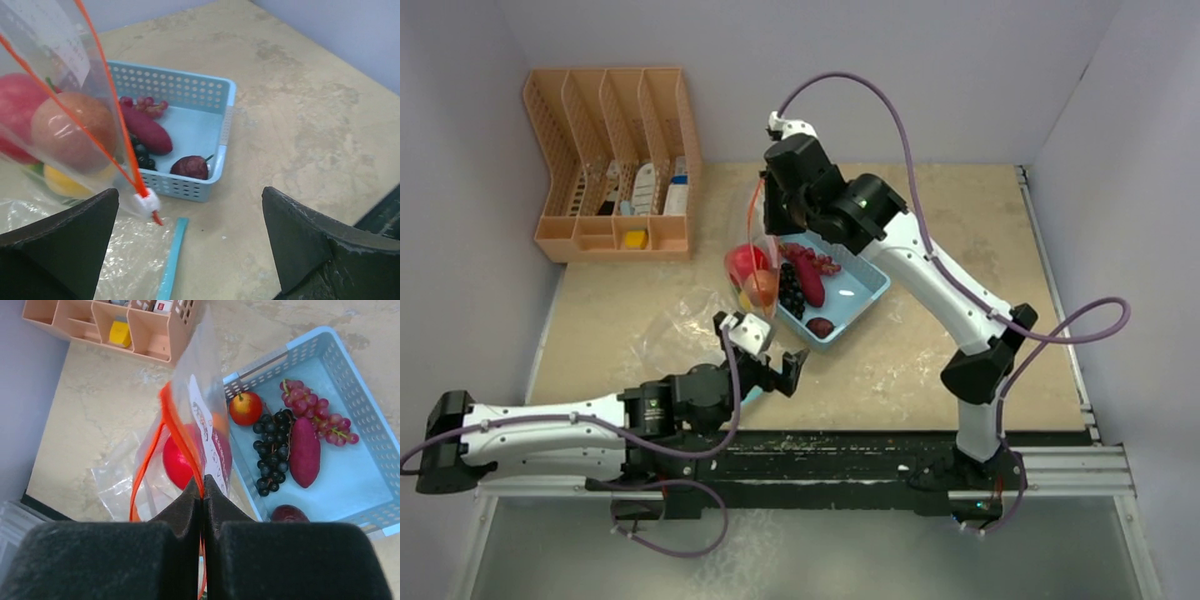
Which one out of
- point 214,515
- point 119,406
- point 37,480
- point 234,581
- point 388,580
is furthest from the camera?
point 37,480

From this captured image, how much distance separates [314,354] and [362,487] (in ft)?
0.763

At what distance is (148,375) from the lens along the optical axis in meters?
0.510

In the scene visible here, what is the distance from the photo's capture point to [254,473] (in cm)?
44.1

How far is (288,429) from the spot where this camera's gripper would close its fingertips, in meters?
0.295

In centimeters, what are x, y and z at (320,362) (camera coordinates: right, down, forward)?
(19.9, -15.5, 41.6)

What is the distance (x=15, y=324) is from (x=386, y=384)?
0.707 m

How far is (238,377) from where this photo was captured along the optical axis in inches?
14.83

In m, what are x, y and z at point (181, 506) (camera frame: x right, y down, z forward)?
(-0.009, 0.020, 0.093)

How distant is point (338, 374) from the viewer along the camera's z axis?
378 mm

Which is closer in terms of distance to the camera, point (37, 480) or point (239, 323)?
point (239, 323)

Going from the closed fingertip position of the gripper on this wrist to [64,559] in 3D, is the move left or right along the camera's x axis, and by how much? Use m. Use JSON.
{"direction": "left", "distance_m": 0.017}

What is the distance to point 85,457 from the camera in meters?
0.551

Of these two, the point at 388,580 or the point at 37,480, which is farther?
the point at 37,480

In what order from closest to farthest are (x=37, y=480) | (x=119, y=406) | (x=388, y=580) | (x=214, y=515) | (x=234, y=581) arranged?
1. (x=234, y=581)
2. (x=214, y=515)
3. (x=388, y=580)
4. (x=119, y=406)
5. (x=37, y=480)

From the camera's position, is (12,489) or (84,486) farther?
(12,489)

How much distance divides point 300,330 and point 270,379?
0.102 metres

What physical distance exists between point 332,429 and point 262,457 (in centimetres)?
11.9

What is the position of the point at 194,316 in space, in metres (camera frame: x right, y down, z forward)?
(-0.019, -0.272, 0.481)

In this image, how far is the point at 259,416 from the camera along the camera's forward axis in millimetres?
420

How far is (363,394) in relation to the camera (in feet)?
1.093

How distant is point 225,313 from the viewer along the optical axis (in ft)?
1.537

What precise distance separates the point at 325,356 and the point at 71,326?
0.497 meters

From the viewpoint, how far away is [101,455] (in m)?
0.540

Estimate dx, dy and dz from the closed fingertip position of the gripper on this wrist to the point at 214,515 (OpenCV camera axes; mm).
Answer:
(5, 5, -66)

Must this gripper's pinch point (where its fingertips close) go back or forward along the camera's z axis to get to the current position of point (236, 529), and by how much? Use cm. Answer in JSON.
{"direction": "back", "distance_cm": 11.5}

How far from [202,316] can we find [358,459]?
38.9cm
